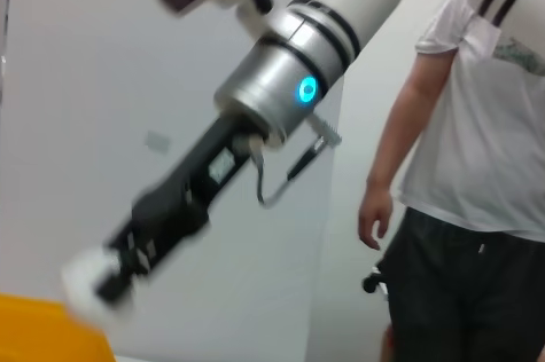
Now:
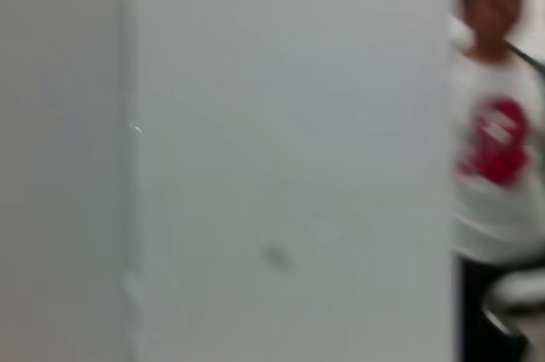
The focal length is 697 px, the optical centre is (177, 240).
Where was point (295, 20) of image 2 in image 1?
out of view
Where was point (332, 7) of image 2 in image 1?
out of view
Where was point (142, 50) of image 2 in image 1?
out of view
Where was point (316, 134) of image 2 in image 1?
[220, 32]
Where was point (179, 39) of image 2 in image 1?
out of view
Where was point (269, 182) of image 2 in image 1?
[164, 76]
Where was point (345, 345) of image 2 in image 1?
[216, 257]
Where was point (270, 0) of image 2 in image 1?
out of view
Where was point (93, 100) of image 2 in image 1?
out of view
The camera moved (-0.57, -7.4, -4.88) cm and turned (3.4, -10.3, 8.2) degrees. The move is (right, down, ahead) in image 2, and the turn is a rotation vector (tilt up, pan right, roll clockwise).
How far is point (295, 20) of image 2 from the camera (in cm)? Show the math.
Match in image 1: out of view, so can't triangulate
Depth ≈ 80.6 cm
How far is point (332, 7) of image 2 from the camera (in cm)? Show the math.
Match in image 1: out of view, so can't triangulate
Depth ≈ 79.4 cm
